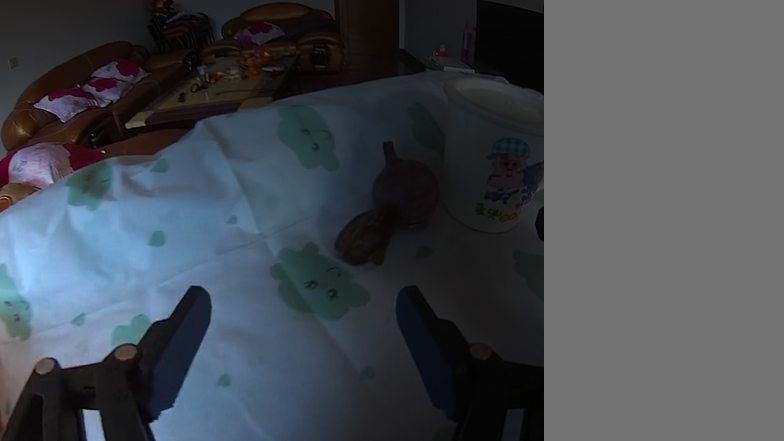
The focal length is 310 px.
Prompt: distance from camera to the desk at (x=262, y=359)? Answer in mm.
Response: 147

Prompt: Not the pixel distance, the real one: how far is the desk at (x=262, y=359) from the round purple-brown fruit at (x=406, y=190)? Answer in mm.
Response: 129

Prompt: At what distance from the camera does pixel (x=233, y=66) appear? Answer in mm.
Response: 1823

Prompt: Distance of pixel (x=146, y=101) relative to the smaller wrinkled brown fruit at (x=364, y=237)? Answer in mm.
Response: 2500

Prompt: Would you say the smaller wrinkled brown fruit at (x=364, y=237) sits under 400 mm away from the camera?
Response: Yes.

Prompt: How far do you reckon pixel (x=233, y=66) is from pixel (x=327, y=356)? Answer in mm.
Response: 2016

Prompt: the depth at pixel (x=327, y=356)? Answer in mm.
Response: 142

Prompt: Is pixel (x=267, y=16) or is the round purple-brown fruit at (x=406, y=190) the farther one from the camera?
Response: pixel (x=267, y=16)

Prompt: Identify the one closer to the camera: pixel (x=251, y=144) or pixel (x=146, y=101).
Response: pixel (x=251, y=144)

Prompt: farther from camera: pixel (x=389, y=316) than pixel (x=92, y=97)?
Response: No.

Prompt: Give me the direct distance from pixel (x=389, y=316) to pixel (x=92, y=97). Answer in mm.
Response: 2487

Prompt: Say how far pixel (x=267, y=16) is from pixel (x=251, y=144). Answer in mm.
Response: 3706

